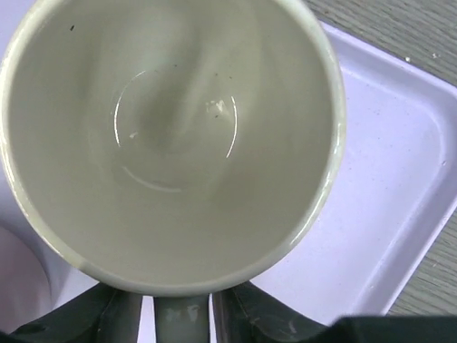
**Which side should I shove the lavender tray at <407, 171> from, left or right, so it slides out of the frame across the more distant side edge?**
right

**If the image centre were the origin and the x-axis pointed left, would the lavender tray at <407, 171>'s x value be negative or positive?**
negative

